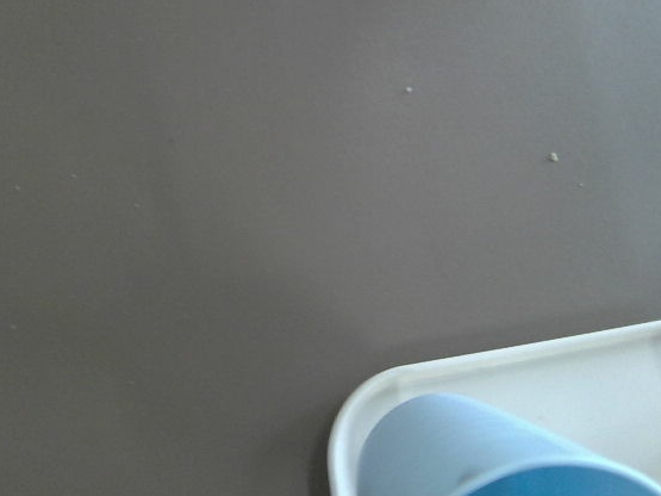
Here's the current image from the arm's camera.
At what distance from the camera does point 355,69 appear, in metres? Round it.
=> Point 355,69 sits about 0.26m away.
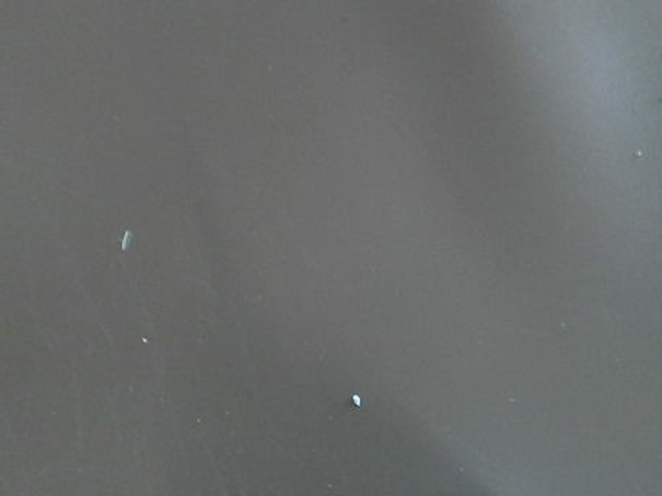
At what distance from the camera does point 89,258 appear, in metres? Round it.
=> Point 89,258 sits about 0.24m away.
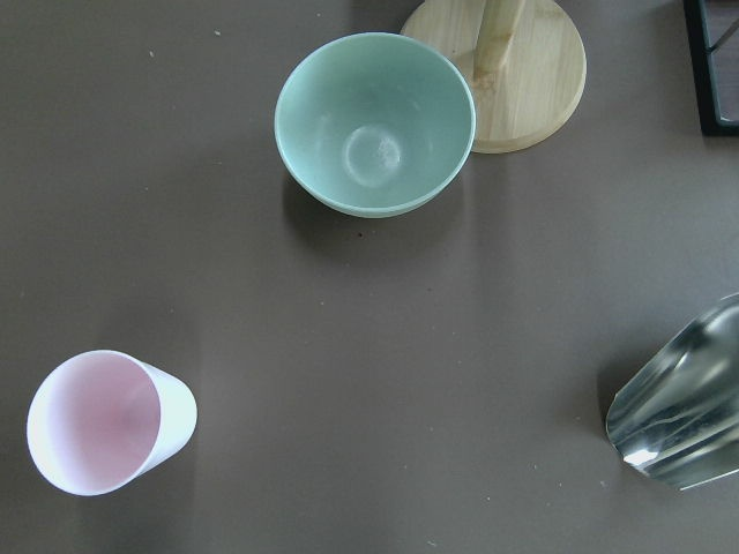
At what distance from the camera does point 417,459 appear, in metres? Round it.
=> Point 417,459 sits about 0.36m away.
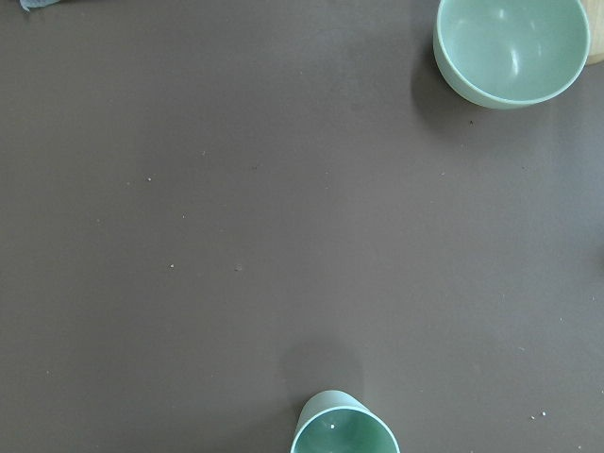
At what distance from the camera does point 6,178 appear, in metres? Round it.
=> Point 6,178 sits about 0.39m away.
